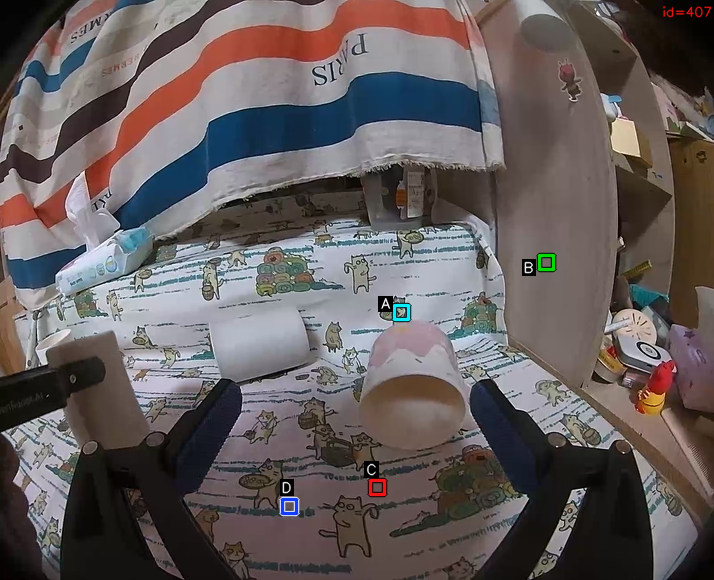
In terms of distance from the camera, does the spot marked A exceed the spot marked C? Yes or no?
Yes
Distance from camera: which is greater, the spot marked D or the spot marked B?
The spot marked B
